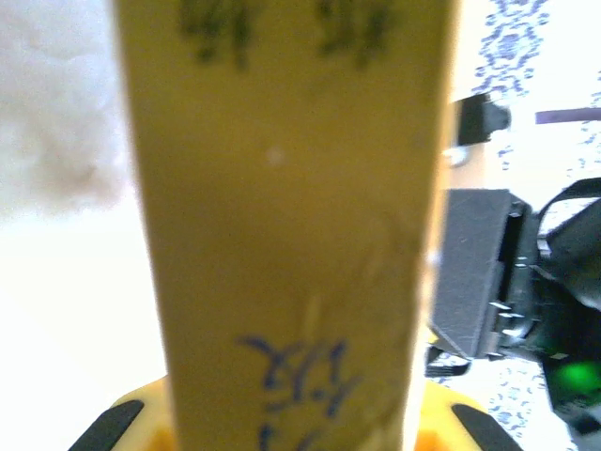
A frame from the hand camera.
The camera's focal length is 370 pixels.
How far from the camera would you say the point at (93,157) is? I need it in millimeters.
160 millimeters
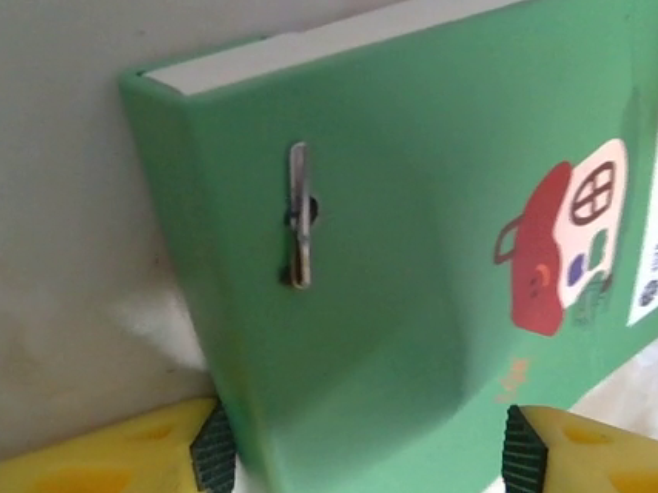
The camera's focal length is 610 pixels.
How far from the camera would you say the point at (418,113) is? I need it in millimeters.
73 millimeters
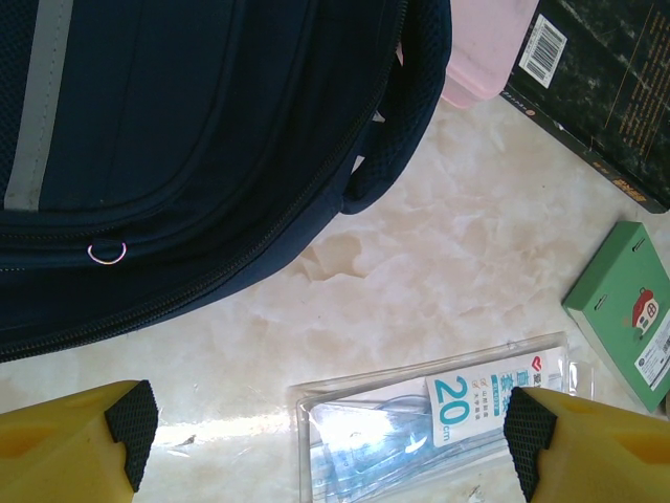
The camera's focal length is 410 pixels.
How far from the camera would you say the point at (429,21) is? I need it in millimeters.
183 millimeters
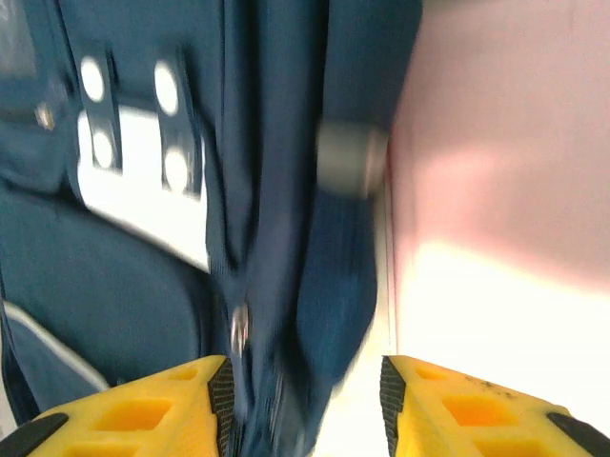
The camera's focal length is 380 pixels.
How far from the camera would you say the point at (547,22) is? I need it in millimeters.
115 millimeters
